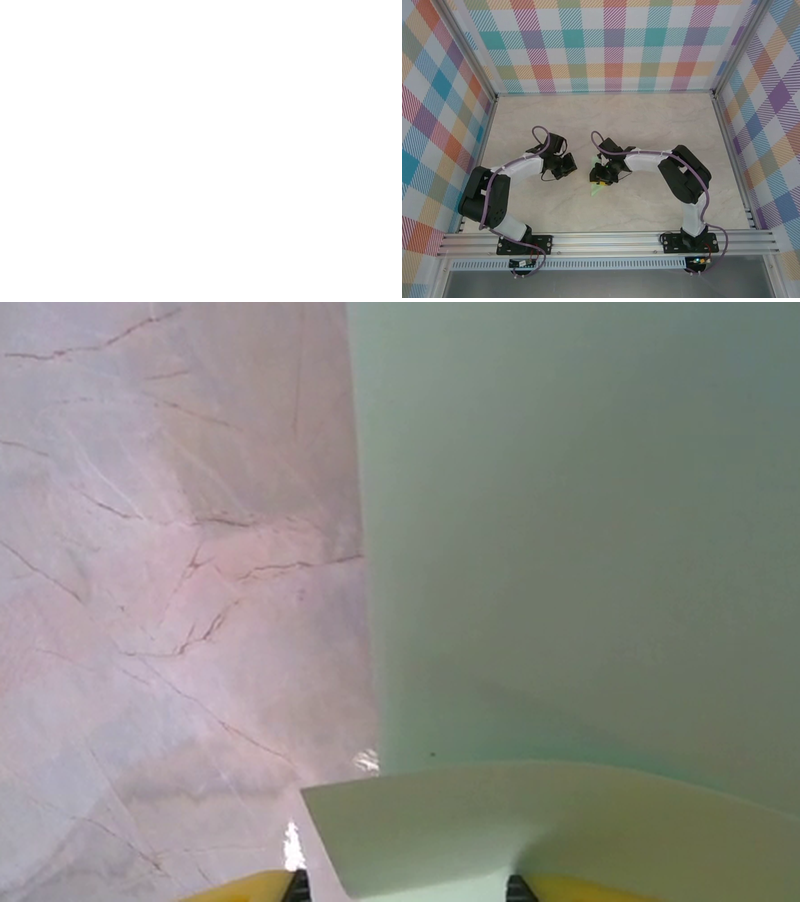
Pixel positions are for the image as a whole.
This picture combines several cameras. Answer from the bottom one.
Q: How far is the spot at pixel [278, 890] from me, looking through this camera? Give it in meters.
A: 0.080
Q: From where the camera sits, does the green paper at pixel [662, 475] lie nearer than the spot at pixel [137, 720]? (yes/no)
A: Yes
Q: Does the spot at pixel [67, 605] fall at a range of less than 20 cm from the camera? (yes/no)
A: Yes
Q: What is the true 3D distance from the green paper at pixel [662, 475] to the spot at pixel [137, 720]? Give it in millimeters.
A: 111
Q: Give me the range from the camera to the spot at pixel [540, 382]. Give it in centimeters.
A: 6.4
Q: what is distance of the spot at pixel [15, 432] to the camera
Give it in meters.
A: 0.121
